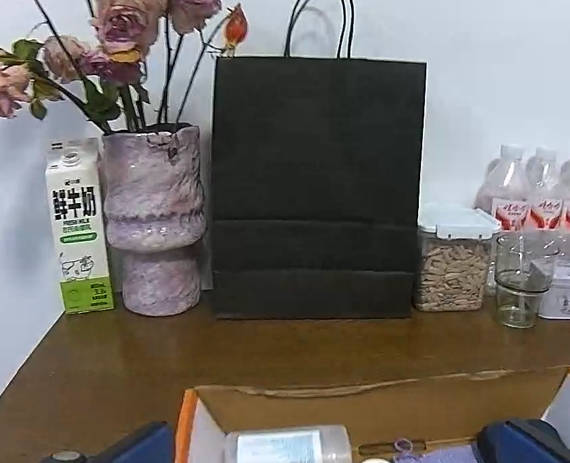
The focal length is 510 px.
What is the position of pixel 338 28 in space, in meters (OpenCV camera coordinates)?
(0.068, -0.285, 0.663)

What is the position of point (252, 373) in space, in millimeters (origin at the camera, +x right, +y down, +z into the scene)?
(-36, 152, 528)

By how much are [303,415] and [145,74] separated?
391 millimetres

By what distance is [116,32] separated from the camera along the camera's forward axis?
0.465 metres

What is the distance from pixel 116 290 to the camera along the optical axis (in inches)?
27.90

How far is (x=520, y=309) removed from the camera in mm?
617

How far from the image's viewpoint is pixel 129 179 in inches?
23.46

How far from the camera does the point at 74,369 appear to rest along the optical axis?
20.88 inches

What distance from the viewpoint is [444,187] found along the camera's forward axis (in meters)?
0.724

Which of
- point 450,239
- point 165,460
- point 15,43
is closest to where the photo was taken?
point 165,460

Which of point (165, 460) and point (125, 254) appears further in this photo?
point (125, 254)

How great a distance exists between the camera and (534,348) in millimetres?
560

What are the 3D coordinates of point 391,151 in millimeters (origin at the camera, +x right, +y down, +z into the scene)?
(126, -98, 597)

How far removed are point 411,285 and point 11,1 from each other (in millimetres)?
732

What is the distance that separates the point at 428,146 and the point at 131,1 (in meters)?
0.452

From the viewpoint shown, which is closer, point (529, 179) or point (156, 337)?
point (156, 337)

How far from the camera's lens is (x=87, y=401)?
470mm

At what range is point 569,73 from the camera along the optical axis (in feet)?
2.188

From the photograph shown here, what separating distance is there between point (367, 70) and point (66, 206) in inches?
16.38

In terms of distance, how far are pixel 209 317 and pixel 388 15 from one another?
48.1cm

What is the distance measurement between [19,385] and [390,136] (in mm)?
517

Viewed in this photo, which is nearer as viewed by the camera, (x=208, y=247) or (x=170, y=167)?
(x=170, y=167)

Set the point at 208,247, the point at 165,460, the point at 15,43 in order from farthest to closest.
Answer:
the point at 208,247, the point at 15,43, the point at 165,460
